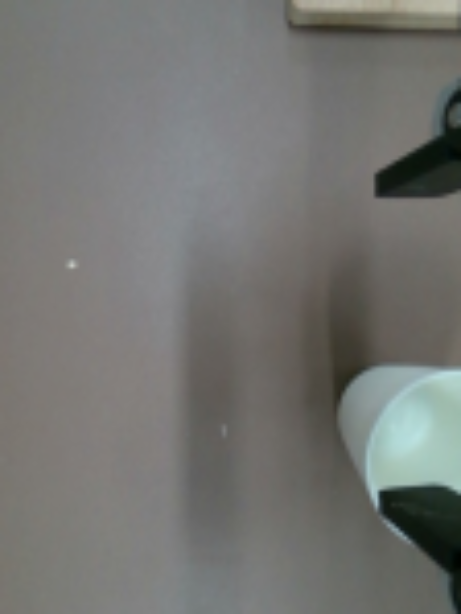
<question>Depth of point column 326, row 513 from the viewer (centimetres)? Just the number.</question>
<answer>28.4</answer>
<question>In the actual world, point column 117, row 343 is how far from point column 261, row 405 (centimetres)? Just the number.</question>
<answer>8.9</answer>
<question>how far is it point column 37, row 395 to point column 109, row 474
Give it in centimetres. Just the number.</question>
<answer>6.1</answer>
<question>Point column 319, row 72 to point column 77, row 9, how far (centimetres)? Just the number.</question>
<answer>13.8</answer>
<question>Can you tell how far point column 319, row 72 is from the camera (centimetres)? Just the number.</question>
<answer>27.4</answer>
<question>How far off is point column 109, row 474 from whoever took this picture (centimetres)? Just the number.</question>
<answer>27.7</answer>
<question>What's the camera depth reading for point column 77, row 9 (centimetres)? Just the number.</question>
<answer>26.6</answer>
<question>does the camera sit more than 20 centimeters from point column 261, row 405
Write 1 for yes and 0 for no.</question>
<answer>1</answer>
